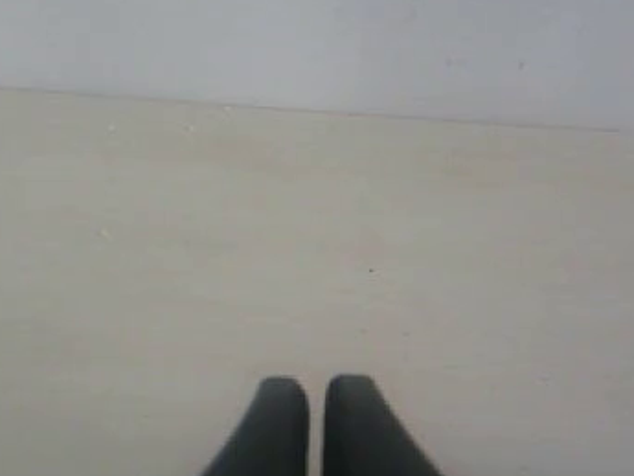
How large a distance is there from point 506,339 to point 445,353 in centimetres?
3.5

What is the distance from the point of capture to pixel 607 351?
45.3 cm

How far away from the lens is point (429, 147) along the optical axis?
2.124ft

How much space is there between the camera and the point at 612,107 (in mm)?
678

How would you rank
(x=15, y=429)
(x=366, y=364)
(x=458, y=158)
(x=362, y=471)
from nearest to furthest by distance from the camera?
(x=362, y=471) < (x=15, y=429) < (x=366, y=364) < (x=458, y=158)

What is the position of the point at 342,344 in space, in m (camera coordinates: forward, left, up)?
(0.447, -0.013, -0.053)

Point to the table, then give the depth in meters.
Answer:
(13,302), 0.466 meters

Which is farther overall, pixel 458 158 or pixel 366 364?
pixel 458 158

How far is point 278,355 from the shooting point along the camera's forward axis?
43.8 cm

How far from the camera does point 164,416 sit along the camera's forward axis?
39.9 cm

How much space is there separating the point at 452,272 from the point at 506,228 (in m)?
0.065

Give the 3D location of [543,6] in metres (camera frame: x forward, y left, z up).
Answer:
(0.638, -0.159, 0.163)

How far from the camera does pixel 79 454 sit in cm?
37.7

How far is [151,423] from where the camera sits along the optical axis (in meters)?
0.394

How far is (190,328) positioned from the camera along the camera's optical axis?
453 mm

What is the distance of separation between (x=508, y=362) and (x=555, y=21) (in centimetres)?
30.5

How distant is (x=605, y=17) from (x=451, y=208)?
7.66 inches

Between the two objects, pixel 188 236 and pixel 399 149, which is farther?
pixel 399 149
